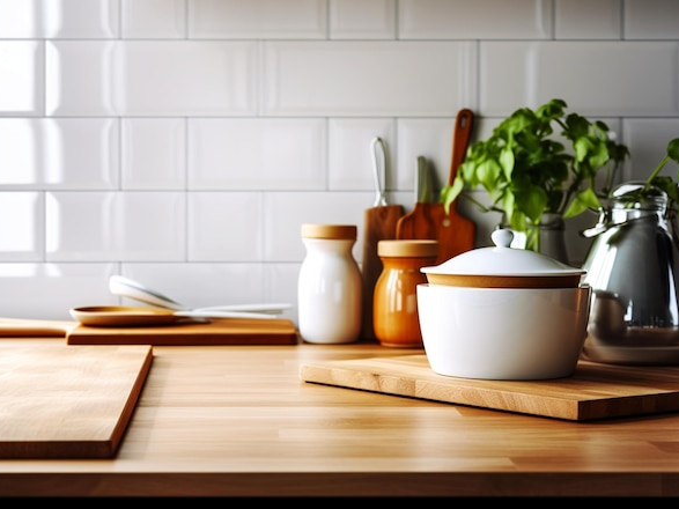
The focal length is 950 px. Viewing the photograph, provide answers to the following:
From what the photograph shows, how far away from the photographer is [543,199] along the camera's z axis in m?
1.41

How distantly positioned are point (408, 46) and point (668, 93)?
45 cm

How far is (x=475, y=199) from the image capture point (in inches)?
63.8

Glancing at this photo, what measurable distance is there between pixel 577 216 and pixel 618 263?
0.45 metres

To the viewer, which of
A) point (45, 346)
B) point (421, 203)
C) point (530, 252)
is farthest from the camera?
point (421, 203)

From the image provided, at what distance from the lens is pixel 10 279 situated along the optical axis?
161cm

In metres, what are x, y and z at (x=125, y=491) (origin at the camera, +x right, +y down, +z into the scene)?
(-0.15, 0.16, 0.65)

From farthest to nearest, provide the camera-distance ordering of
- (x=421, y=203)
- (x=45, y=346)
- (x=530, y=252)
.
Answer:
(x=421, y=203)
(x=45, y=346)
(x=530, y=252)

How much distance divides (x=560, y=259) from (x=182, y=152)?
0.66m

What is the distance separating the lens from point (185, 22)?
5.28 feet

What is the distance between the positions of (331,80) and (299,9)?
13cm

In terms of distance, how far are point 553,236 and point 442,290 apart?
600 millimetres

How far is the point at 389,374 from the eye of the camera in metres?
0.99

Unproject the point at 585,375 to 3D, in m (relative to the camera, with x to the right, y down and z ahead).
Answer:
(0.27, 0.13, 1.02)

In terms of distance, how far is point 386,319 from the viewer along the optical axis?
4.70 ft

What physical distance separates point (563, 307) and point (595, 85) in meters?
0.77

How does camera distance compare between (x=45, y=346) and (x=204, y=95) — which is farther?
(x=204, y=95)

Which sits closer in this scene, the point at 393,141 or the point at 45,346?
the point at 45,346

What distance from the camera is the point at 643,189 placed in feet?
4.08

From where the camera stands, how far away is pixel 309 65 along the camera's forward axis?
1616 mm

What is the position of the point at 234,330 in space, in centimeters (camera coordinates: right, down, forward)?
(-16, 12, 146)

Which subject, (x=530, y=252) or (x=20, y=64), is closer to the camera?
(x=530, y=252)

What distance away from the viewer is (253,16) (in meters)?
1.61
